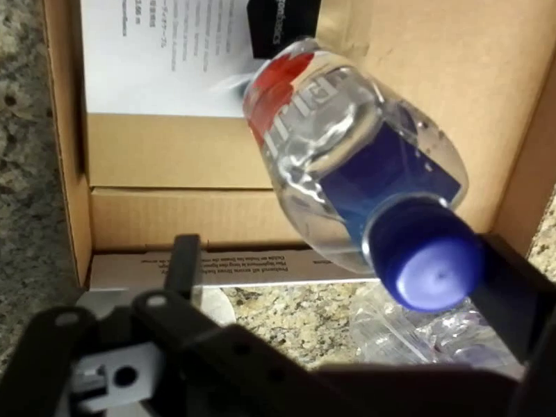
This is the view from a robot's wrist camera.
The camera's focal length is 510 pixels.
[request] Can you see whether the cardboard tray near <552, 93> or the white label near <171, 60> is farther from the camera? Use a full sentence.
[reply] Comparing the cardboard tray near <552, 93> with the white label near <171, 60>, the object at greater depth is the cardboard tray.
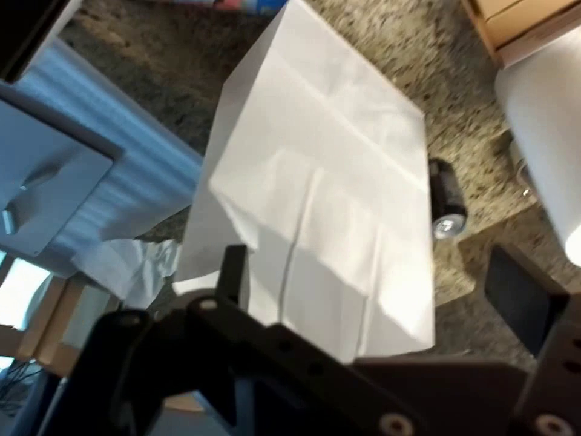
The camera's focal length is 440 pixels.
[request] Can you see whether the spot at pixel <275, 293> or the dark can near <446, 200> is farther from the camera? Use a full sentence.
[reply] Comparing the spot at pixel <275, 293> with the dark can near <446, 200>, the object at greater depth is the dark can near <446, 200>.
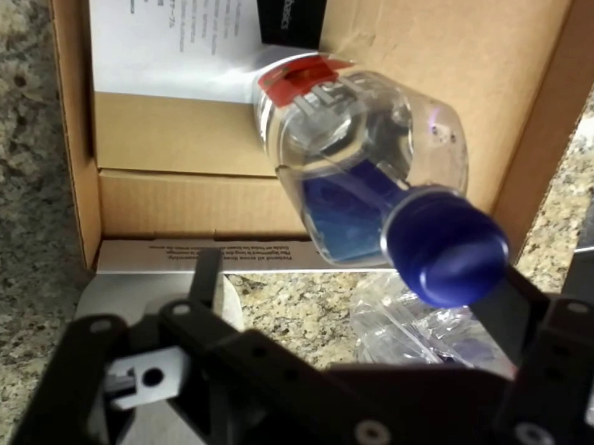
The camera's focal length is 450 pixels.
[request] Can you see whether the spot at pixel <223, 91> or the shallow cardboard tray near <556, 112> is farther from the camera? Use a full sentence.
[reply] Comparing the spot at pixel <223, 91> with the shallow cardboard tray near <556, 112>, the object at greater depth is the shallow cardboard tray near <556, 112>.
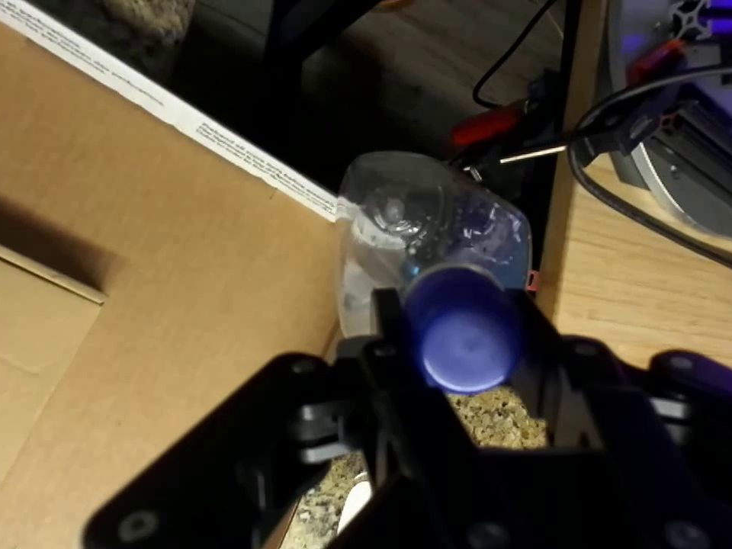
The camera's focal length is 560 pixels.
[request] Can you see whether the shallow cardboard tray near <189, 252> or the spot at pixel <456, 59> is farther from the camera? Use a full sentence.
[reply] Comparing the shallow cardboard tray near <189, 252> with the spot at pixel <456, 59>, the object at greater depth is the spot at pixel <456, 59>.
